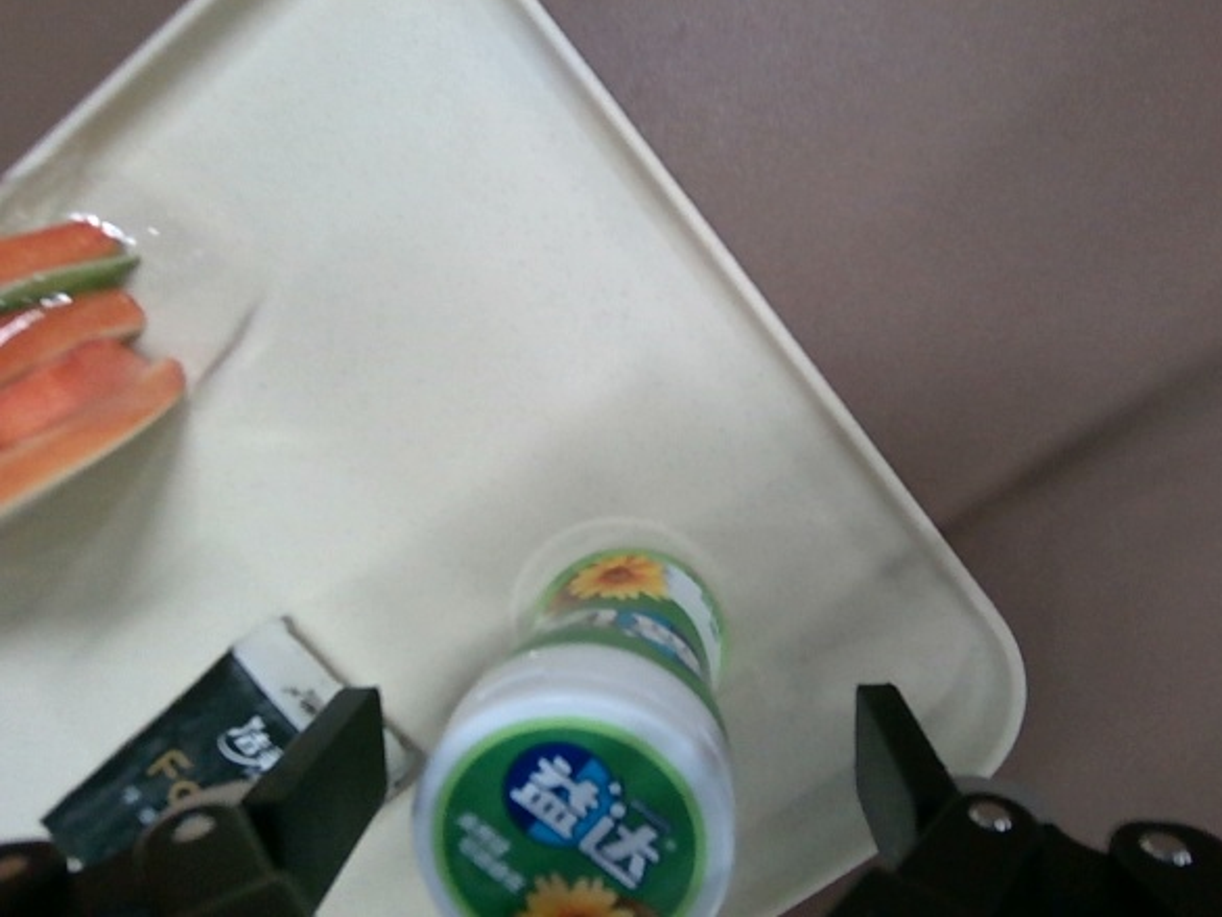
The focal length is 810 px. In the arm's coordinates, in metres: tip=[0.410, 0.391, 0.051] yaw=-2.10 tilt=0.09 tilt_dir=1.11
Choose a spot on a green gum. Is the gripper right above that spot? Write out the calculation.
Green gum: pixel (596, 750)
Where the gripper would land: (627, 693)
Error right in the picture ≈ 0.000 m
Error up in the picture ≈ 0.004 m
Picture right, in the arm's axes = (cos(yaw), sin(yaw)) = (cos(-2.10), sin(-2.10)) = (-0.505, -0.863)
Picture up, in the arm's axes = (-sin(yaw), cos(yaw)) = (0.863, -0.505)
Move = error right · picture right + error up · picture up = 0.000 · (-0.505, -0.863) + 0.004 · (0.863, -0.505) = (0.003, -0.002) m
Goal = tip + move = (0.410, 0.391) + (0.003, -0.002) = (0.413, 0.389) m
Length of the move = √(0.003² + (-0.002)²) = 0.004 m
Lined up (within 0.02 m)? 0.004 < 0.02, so yes
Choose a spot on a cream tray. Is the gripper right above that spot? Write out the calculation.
Cream tray: pixel (523, 291)
Where the gripper would land: (627, 693)
Error right in the picture ≈ -0.032 m
Error up in the picture ≈ 0.079 m
Picture right, in the arm's axes = (cos(yaw), sin(yaw)) = (cos(-2.10), sin(-2.10)) = (-0.505, -0.863)
Picture up, in the arm's axes = (-sin(yaw), cos(yaw)) = (0.863, -0.505)
Move = error right · picture right + error up · picture up = -0.032 · (-0.505, -0.863) + 0.079 · (0.863, -0.505) = (0.084, -0.012) m
Goal = tip + move = (0.410, 0.391) + (0.084, -0.012) = (0.494, 0.379) m
Length of the move = √(0.084² + (-0.012)²) = 0.085 m
Lined up (within 0.02 m)? 0.085 ≥ 0.02, so no
